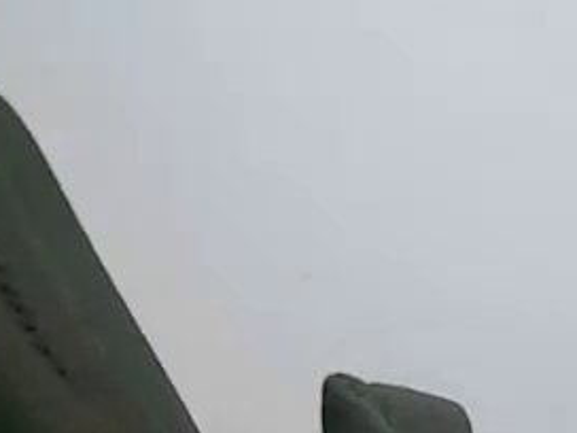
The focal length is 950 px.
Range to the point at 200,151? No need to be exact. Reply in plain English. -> Measured from the camera, the point at 200,151 is 29 centimeters away.
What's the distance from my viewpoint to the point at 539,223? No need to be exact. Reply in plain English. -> The range from the camera to the point at 539,223 is 28 centimeters.
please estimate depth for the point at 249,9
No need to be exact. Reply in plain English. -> The camera is separated from the point at 249,9 by 28 centimeters.
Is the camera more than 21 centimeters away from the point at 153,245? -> Yes
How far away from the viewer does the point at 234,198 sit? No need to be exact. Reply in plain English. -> The point at 234,198 appears at a camera distance of 29 centimeters.
